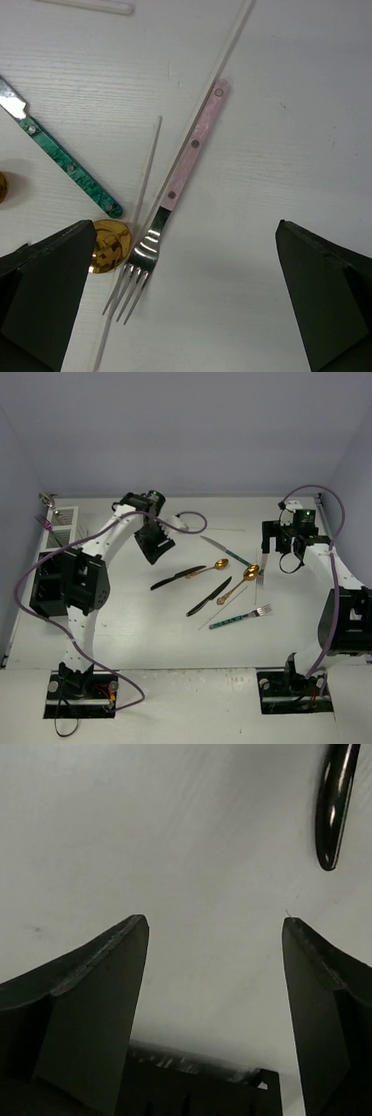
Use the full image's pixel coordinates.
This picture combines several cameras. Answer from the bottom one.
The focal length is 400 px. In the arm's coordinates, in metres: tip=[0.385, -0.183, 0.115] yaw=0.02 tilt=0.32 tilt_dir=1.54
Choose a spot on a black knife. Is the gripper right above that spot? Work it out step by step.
Black knife: pixel (342, 773)
Where the gripper would land: (216, 826)
Error right in the image ≈ 0.065 m
Error up in the image ≈ 0.033 m
Image right, in the arm's axes = (cos(yaw), sin(yaw)) = (cos(0.02), sin(0.02)) = (1.000, 0.020)
Image up, in the arm's axes = (-sin(yaw), cos(yaw)) = (-0.020, 1.000)
Move = error right × image right + error up × image up = 0.065 × (1.000, 0.020) + 0.033 × (-0.020, 1.000) = (0.064, 0.034) m
Goal = tip + move = (0.385, -0.183) + (0.064, 0.034) = (0.449, -0.149) m
Distance to move = √(0.064² + 0.034²) = 0.072 m
Lined up (within 0.02 m)? 0.072 ≥ 0.02, so no
